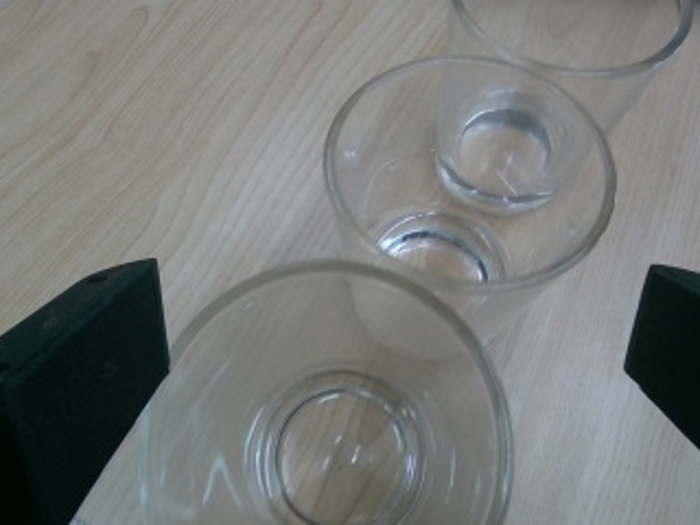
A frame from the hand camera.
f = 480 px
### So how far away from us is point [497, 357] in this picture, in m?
approximately 0.183 metres

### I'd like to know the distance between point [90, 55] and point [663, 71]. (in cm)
approximately 30.7 centimetres

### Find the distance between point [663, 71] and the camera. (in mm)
approximately 243 millimetres

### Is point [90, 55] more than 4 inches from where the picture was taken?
yes

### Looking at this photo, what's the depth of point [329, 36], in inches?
approximately 10.3 inches

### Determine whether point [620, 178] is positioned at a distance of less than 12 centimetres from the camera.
no

